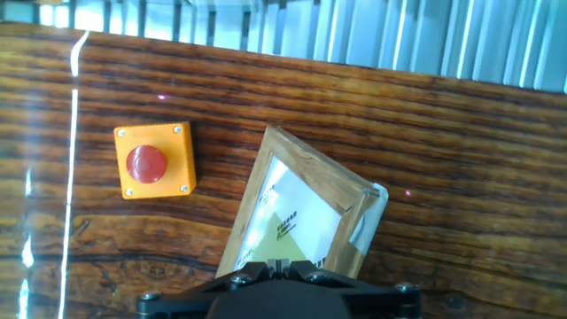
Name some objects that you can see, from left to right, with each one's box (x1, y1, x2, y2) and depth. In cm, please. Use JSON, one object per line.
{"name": "orange emergency stop button", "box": [127, 145, 167, 183], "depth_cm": 39.4}
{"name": "wooden picture frame", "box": [216, 126, 387, 278], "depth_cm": 25.0}

